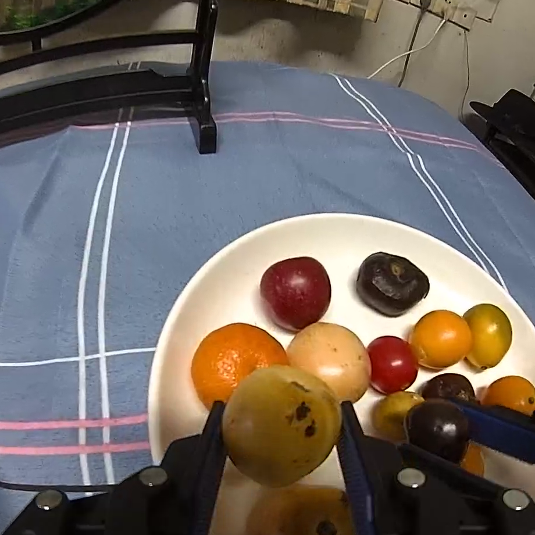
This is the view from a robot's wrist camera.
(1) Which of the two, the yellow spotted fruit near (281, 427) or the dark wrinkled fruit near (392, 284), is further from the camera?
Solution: dark wrinkled fruit
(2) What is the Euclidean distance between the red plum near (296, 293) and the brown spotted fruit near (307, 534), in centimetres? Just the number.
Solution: 11.4
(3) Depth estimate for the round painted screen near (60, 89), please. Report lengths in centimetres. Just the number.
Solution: 25.6
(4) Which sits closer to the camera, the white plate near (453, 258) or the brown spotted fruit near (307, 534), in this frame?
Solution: brown spotted fruit
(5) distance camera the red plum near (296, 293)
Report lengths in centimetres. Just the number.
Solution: 18.2
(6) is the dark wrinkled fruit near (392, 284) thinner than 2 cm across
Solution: No.
